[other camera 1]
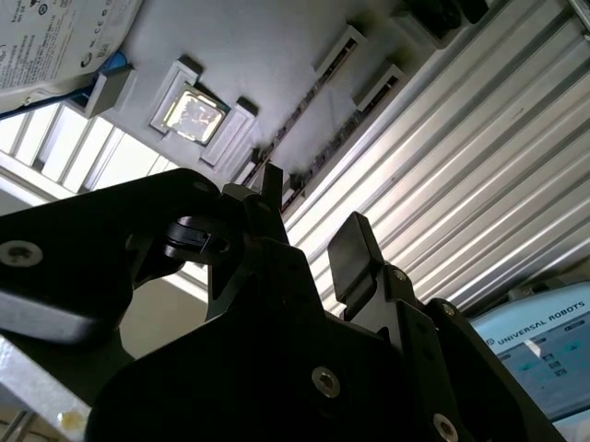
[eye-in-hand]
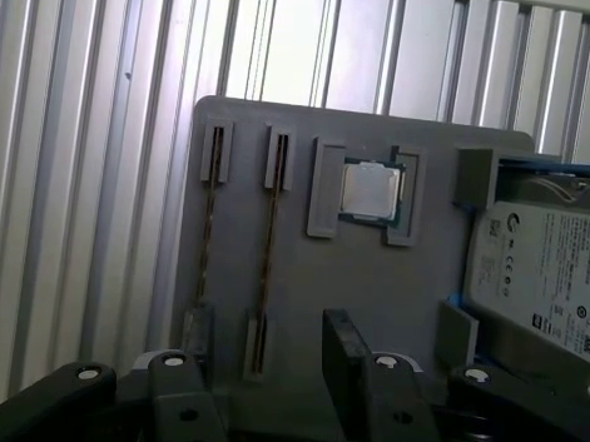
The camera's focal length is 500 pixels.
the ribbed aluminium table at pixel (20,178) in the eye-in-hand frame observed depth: 29.9 centimeters
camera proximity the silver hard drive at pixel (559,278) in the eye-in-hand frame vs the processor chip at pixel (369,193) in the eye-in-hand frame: the silver hard drive
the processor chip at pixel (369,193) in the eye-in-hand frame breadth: 3.2 centimeters
